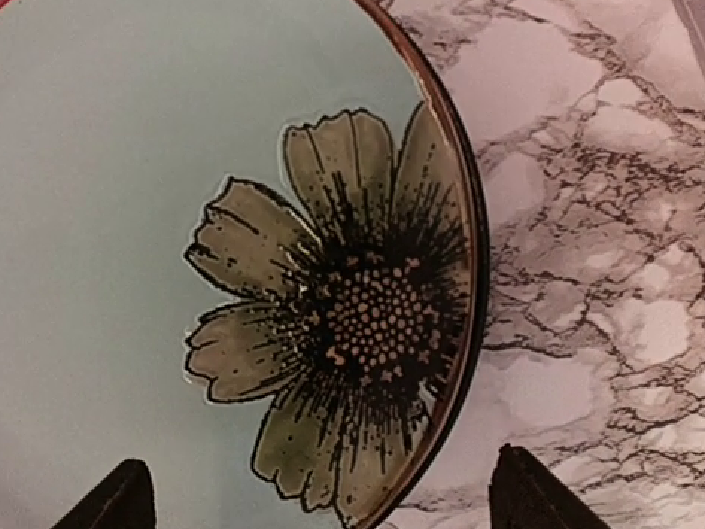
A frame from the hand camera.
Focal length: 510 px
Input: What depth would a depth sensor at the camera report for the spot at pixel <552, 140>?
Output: Its depth is about 15.7 centimetres.
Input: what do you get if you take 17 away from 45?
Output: taking 17 away from 45 leaves 28.
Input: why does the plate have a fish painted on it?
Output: it's actually a flower painted on it, not a fish.
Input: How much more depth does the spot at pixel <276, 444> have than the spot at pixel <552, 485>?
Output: 4.6 centimetres.
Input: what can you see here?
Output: a plate, a marbled surface and dark gripper tips
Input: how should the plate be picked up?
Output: grip it gently by the rim and keep it level so it doesn't slip or chip.
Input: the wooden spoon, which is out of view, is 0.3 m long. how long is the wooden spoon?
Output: 0.3 m
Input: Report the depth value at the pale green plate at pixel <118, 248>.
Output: It's roughly 14.4 centimetres from the lens.
